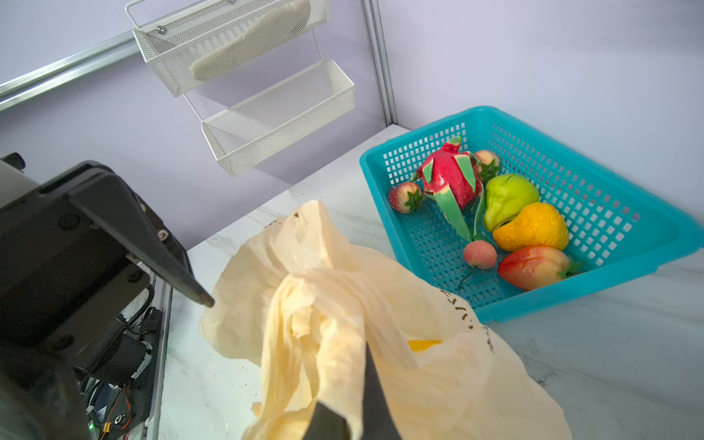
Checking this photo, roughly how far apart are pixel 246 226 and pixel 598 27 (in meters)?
0.699

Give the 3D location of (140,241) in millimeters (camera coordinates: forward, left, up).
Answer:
(112, 94, -12)

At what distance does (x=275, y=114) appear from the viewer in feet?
1.987

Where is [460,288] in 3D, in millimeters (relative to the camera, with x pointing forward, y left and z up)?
(350, -160, -100)

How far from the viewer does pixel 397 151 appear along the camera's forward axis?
0.490 meters

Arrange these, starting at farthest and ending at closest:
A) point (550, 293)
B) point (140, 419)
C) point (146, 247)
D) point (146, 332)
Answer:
point (146, 332) → point (140, 419) → point (550, 293) → point (146, 247)

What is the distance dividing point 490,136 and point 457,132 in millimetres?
57

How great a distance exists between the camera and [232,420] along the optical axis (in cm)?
33.1

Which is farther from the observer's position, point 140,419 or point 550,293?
point 140,419

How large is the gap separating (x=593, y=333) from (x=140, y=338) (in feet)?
2.276

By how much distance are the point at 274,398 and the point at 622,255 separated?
379 mm

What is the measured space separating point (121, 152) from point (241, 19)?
1.261ft

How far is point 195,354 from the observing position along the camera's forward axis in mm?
421

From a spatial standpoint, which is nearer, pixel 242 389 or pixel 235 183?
pixel 242 389

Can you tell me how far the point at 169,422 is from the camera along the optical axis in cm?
35.5

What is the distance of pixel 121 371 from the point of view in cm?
39.4

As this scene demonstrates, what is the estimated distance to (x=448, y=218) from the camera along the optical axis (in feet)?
1.307

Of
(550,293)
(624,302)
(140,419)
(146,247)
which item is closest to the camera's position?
(146,247)

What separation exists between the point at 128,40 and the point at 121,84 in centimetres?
8.2

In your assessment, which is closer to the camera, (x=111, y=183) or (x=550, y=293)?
(x=111, y=183)

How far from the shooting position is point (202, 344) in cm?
42.9

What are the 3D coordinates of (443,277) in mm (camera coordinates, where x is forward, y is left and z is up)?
(368, -143, -89)

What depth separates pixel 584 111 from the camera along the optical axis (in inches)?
13.79
